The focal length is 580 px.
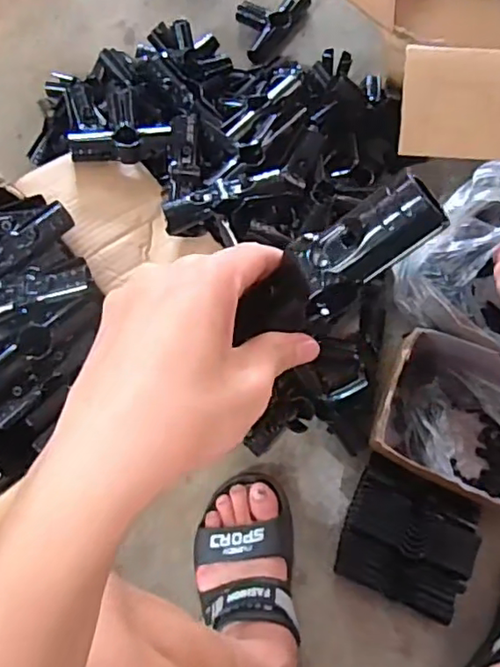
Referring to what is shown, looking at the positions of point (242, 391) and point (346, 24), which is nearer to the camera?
point (242, 391)

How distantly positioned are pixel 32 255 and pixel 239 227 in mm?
219

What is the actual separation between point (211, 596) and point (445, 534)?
10.25 inches

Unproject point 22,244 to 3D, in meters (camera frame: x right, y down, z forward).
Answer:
(-0.240, -0.095, 0.610)

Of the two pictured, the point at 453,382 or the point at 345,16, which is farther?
the point at 345,16

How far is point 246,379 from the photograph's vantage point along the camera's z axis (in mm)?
248

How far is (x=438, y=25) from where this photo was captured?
30.22 inches

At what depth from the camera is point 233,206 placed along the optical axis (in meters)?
0.604

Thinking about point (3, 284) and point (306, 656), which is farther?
point (306, 656)

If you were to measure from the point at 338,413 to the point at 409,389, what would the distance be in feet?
0.295

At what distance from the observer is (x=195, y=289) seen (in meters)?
0.240

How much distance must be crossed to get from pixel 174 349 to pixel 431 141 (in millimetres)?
590

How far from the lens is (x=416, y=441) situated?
26.85 inches

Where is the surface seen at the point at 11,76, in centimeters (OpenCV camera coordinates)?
(-36.2, -39.1, 85.0)

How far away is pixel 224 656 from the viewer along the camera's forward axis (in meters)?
0.452

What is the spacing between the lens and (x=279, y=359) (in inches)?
11.06

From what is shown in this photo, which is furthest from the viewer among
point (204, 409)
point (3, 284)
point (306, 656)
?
point (306, 656)

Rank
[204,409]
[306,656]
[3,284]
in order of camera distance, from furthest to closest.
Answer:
1. [306,656]
2. [3,284]
3. [204,409]

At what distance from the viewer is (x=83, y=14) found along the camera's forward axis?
2.834ft

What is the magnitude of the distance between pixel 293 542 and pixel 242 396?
20.14 inches

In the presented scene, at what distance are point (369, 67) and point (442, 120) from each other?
23.2 centimetres

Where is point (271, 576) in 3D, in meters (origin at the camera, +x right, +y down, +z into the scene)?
(0.023, 0.255, 0.655)

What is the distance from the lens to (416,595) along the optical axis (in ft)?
2.145
